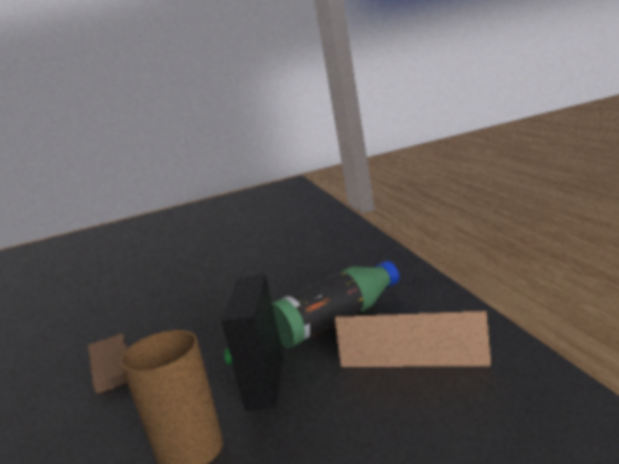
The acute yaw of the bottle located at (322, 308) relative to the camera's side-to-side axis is 36 deg.
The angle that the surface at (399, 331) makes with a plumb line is 12 deg.
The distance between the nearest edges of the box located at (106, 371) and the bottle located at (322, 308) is 16.1 cm.
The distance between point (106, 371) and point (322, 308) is 25.3 cm.
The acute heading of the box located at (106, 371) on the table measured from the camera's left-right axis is 66 deg.
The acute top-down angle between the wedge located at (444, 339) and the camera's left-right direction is 14 deg.
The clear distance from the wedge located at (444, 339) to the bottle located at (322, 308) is 4.9 cm.
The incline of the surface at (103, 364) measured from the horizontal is 0 deg.
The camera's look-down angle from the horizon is 18 deg.
